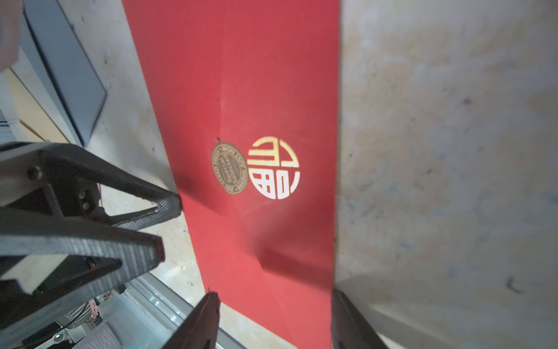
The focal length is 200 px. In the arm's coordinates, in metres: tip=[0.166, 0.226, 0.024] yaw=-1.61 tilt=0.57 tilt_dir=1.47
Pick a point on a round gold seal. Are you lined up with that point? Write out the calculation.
Round gold seal: pixel (227, 158)
Where the gripper would land: (288, 279)
Error right in the picture ≈ -0.035 m
Error up in the picture ≈ 0.057 m
Picture right, in the arm's axes = (cos(yaw), sin(yaw)) = (cos(-1.61), sin(-1.61)) = (-0.039, -0.999)
Picture up, in the arm's axes = (-sin(yaw), cos(yaw)) = (0.999, -0.039)
Move = error right × picture right + error up × picture up = -0.035 × (-0.039, -0.999) + 0.057 × (0.999, -0.039) = (0.058, 0.033) m
Goal = tip + move = (0.166, 0.226) + (0.058, 0.033) = (0.224, 0.259) m
Distance to move = √(0.058² + 0.033²) = 0.067 m
Lined up (within 0.02 m)? 0.067 ≥ 0.02, so no
